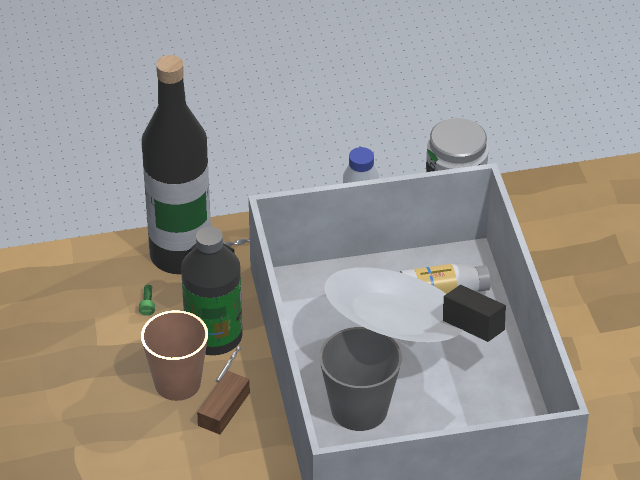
> Measure the straight-line distance from the bottle located at column 214, row 290 to the bolt located at column 147, row 302. Give it in metres.
0.14 m
> Guess how far the cup located at column 175, row 353 is from the lens. Give it in metres.
2.59 m
> How far into the scene is the bottle located at column 214, row 290, counting from the camera in metres?
2.54 m
> Could you tell me how far apart the block located at column 474, row 313 and the spot at pixel column 297, row 22 really are in metres?
1.86 m
> Does the camera see the spot at pixel column 297, row 22 from a shorter distance than the spot at pixel column 553, row 363?
no
> What is the depth value of the block located at column 474, row 313 in metres?
2.51 m
